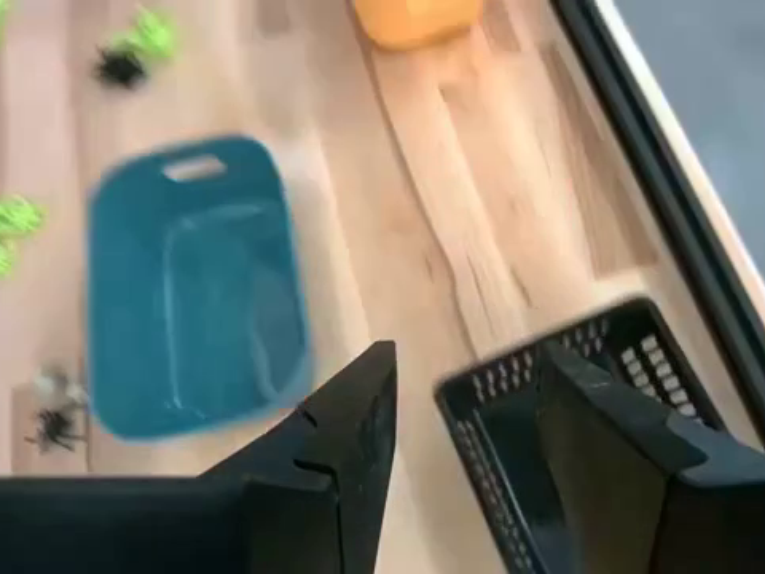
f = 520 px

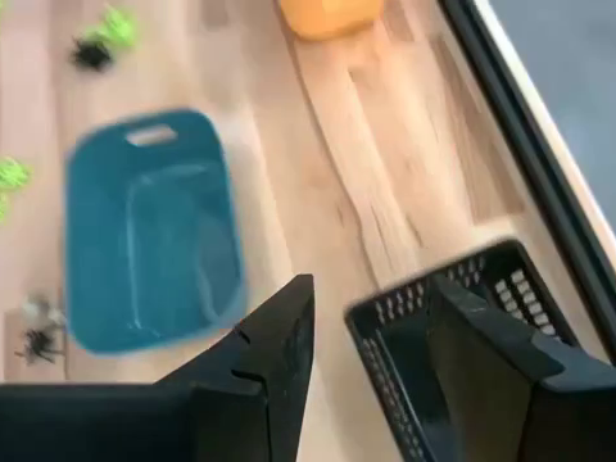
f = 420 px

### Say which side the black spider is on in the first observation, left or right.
Left

